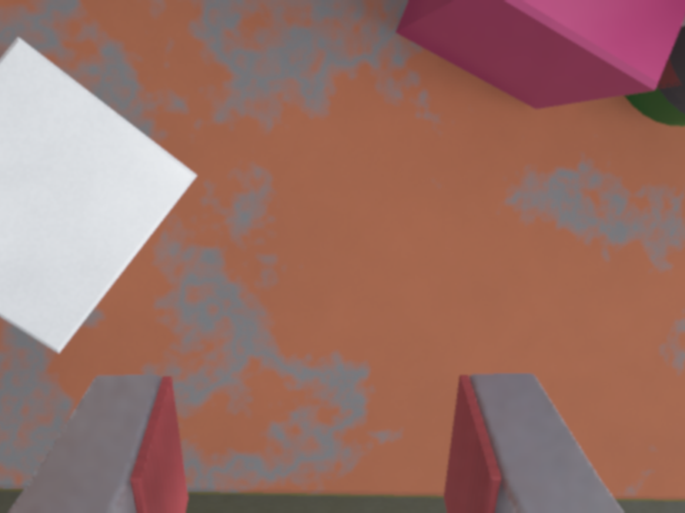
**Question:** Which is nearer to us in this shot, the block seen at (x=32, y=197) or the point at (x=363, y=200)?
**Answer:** the block seen at (x=32, y=197)

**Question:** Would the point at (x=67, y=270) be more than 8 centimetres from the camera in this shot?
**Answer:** yes

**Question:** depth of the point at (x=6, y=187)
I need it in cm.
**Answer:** roughly 13 centimetres

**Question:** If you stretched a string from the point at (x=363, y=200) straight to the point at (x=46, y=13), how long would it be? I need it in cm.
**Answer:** roughly 10 centimetres

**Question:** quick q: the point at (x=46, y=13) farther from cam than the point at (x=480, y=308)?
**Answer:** no

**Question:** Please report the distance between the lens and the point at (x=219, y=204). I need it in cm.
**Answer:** roughly 18 centimetres

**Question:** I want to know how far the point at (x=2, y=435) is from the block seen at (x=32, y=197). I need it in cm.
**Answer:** roughly 8 centimetres

